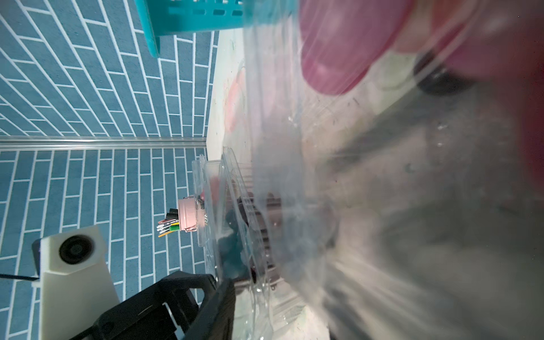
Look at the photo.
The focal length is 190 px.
**Question:** Estimate depth: the surface at [127, 291]. [inches]
**Answer:** 23.9 in.

**Question:** What depth would a depth sensor at the camera report for the surface at [346, 134]? [inches]
**Answer:** 4.5 in.

**Question:** depth of the surface at [168, 187]
[inches]
**Answer:** 29.6 in.

**Question:** Looking at this photo, what's the depth of the surface at [198, 320]? [inches]
**Answer:** 2.7 in.

**Question:** Estimate depth: the surface at [150, 27]. [inches]
**Answer:** 5.6 in.

**Question:** How far away does the surface at [379, 104] sit from the point where this was shot? [inches]
**Answer:** 3.7 in.

**Question:** Give an estimate of the distance between the surface at [150, 27] and the surface at [168, 187]. [inches]
**Answer:** 27.8 in.

